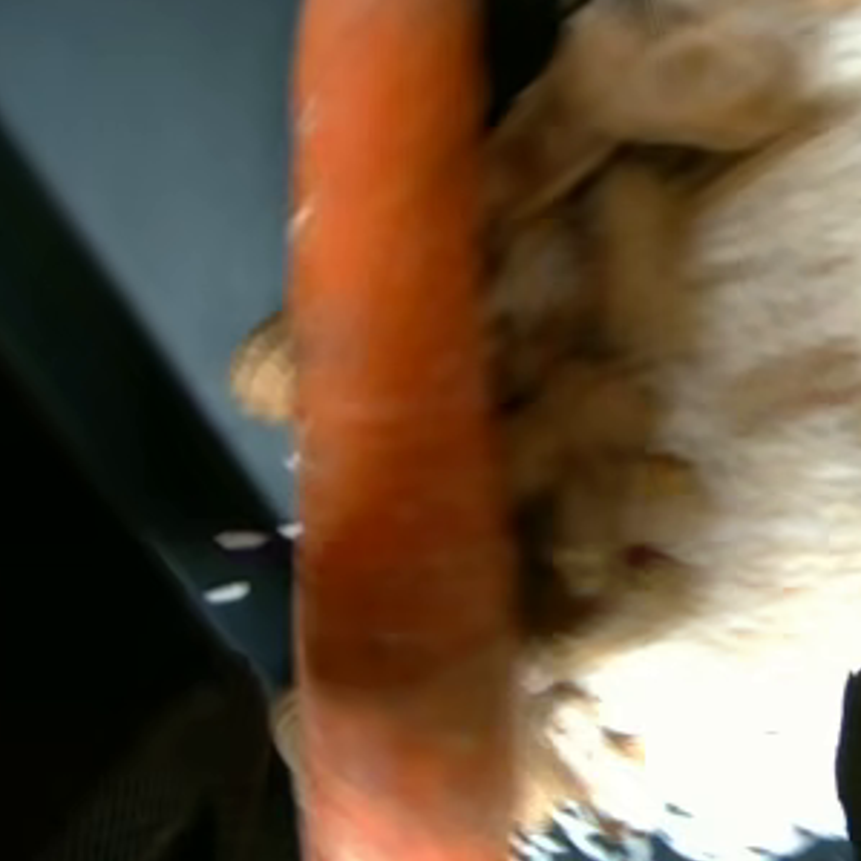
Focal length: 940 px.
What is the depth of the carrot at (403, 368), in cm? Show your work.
True span ≈ 1.8 cm
Edge pixels: (301, 370), (486, 367)
Span in pixels = √((486 − 301)² + (370 − 367)²) = 185 px
Depth = focal length × true span / span in pixels = 940 × 1.8 / 185 = 9.1 cm
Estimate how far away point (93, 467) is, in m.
0.124
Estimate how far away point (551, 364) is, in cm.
10.7
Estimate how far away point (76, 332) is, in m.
0.117
